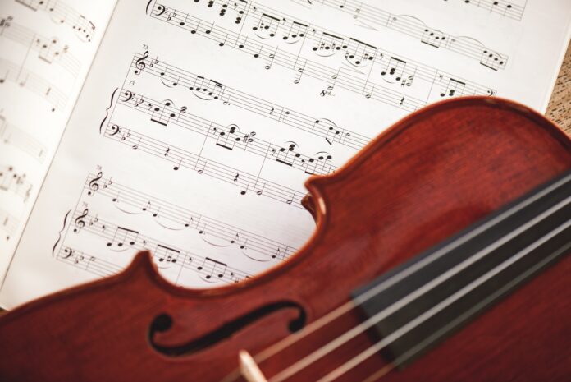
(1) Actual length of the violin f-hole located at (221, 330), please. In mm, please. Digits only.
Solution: 68
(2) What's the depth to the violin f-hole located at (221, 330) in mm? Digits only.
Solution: 280
